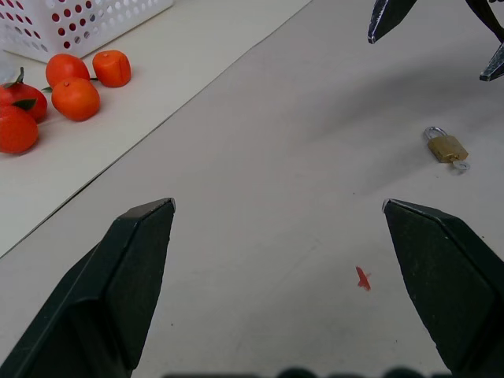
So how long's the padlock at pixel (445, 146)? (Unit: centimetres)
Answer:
Taking its longest dimension, the padlock at pixel (445, 146) measures about 4.3cm.
